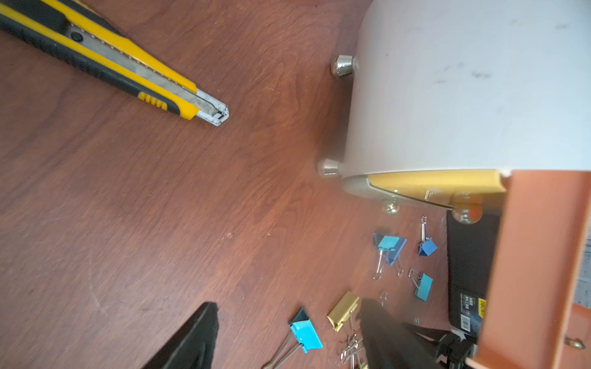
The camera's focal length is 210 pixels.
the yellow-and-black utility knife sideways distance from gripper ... 13.7 cm to the left.
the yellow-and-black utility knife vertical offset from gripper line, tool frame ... 11.4 cm up.
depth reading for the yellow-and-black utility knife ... 12.3 cm.
